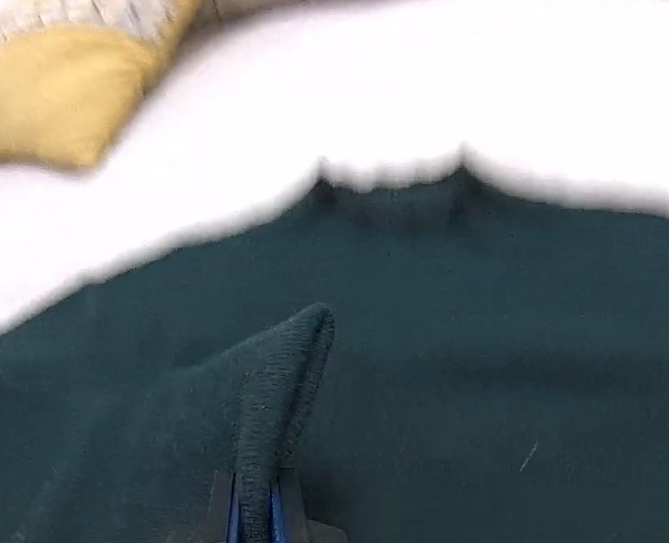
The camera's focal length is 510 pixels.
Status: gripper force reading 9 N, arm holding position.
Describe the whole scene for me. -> A dark green knit top with a high collar is spread out on a bright white surface. A gripper at the bottom edge is holding a folded piece of the same dark fabric. Something yellow, with a pale patterned part beside it, is in the top left corner.
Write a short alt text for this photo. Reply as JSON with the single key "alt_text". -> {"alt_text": "A gripper pinching a fold of a dark green knit sweater laid on a white surface"}
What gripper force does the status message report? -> The status message reports a gripper force of 9 N.
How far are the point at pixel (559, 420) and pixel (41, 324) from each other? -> roughly 0.279 meters
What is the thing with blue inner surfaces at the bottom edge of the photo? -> It is the gripper, whose jaws are pinching a fold of dark green fabric.
